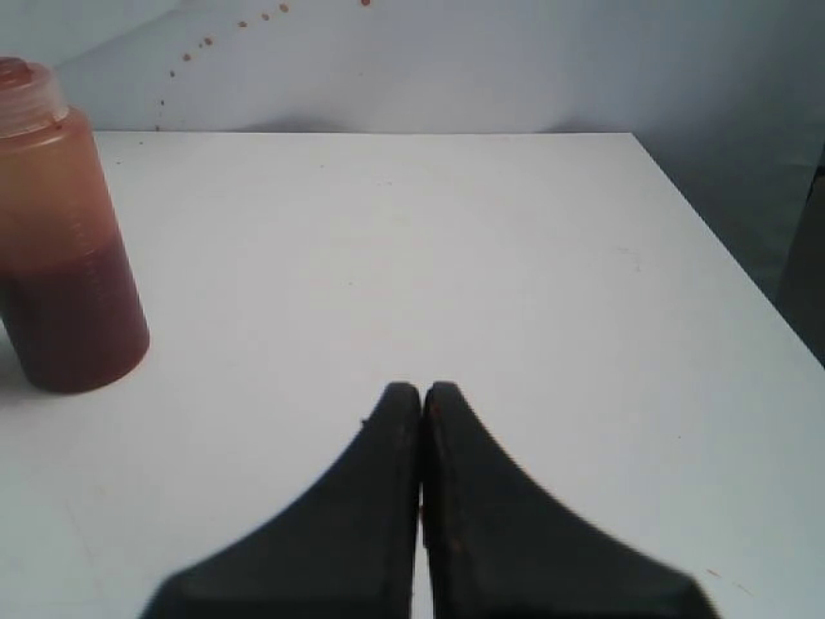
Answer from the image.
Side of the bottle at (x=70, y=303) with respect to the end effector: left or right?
left
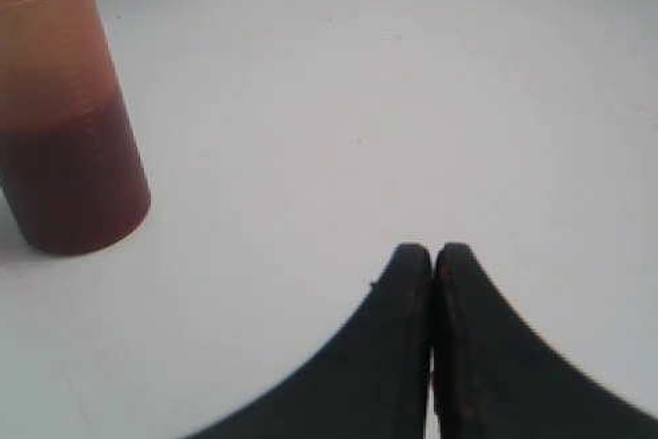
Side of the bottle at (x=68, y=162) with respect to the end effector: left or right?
left
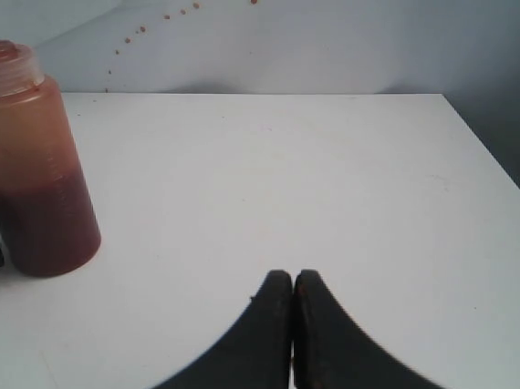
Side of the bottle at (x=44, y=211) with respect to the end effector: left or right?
left
